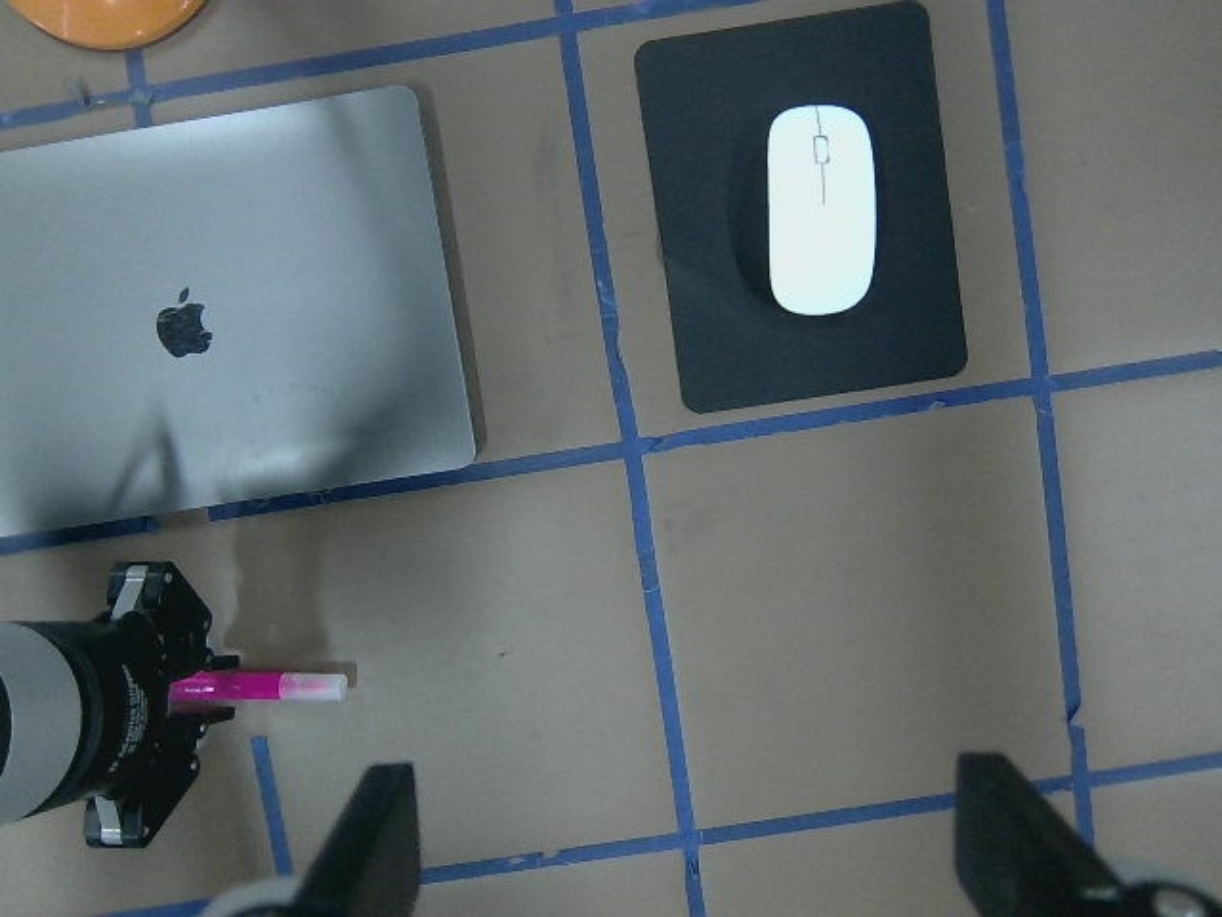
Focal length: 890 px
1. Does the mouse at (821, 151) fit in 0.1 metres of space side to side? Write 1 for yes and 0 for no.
1
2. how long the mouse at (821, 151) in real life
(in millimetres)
109 millimetres
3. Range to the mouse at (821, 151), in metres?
0.470 metres
